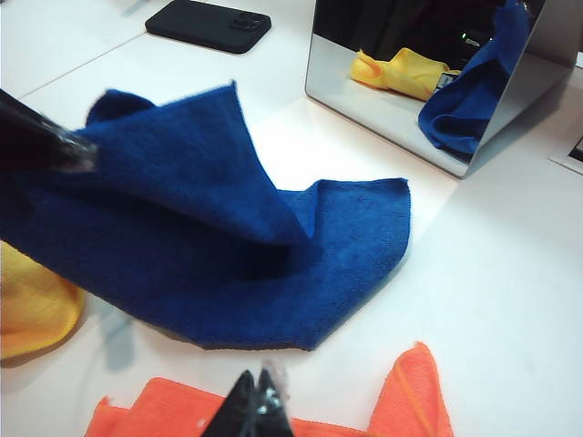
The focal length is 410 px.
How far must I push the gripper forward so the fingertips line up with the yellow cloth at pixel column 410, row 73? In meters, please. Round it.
0.32 m
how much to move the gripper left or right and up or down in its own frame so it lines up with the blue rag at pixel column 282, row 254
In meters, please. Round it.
0.01 m left, then 0.11 m down
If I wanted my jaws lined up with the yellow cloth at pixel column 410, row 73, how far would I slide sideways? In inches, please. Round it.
4 in right
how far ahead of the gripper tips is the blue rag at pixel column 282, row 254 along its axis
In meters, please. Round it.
0.19 m
